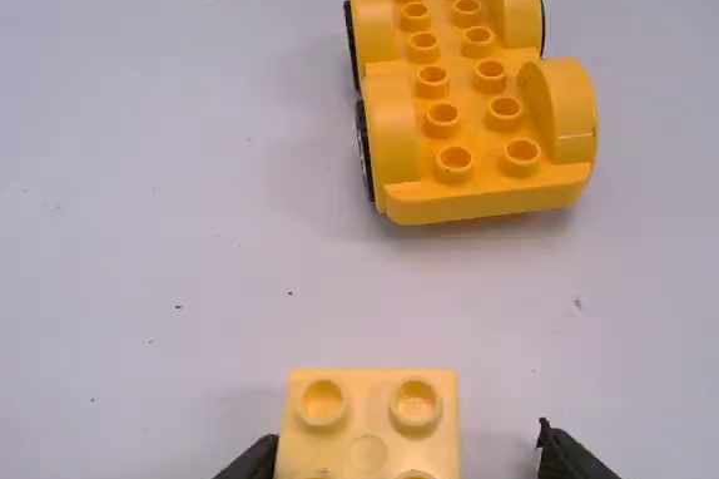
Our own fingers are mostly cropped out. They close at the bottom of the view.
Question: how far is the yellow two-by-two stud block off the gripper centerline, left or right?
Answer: left by 7mm

